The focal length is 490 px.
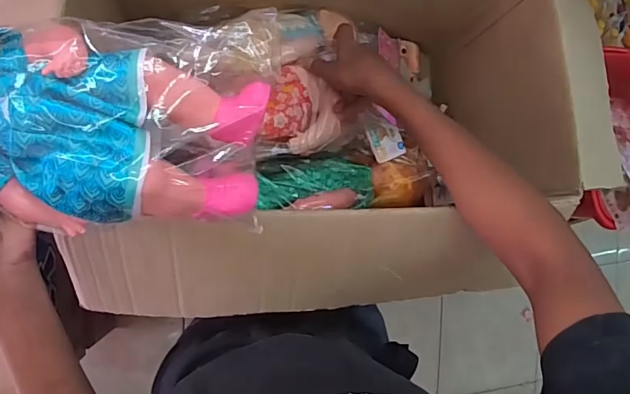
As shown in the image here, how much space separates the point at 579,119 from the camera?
460 mm

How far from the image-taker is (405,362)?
48.4 centimetres

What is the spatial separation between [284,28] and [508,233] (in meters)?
0.381

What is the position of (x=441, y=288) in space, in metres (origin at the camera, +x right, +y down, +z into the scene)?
(0.136, 0.100, 0.508)

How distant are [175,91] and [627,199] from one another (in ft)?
2.053

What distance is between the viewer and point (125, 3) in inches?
21.83

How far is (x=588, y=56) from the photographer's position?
0.504 metres

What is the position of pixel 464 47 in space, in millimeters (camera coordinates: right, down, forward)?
(225, -215, 675)

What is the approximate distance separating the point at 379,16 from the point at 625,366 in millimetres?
584

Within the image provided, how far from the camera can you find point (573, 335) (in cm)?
26.4

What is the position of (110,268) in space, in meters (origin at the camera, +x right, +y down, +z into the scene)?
(-0.183, 0.068, 0.412)

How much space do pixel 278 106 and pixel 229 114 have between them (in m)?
0.231

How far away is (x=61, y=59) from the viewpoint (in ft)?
0.903

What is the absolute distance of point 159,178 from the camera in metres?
0.316

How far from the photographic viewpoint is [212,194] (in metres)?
0.346

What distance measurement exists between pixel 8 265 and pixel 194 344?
26.2 cm

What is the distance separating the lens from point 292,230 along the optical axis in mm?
409
